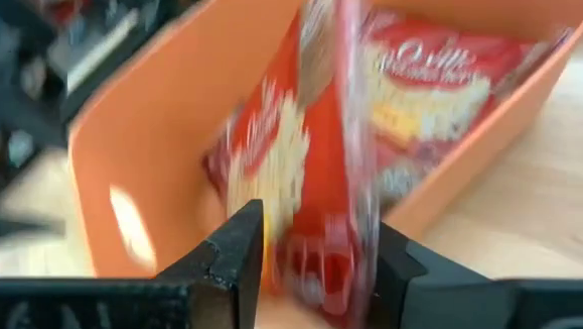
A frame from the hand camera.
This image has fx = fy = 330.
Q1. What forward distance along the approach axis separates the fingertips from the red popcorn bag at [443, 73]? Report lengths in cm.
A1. ~11.1 centimeters.

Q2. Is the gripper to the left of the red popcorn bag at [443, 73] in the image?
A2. Yes.

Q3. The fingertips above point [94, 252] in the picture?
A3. Yes.

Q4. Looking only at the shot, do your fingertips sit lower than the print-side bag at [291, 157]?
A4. Yes.

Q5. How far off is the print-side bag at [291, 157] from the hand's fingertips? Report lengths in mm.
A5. ~22 millimeters.

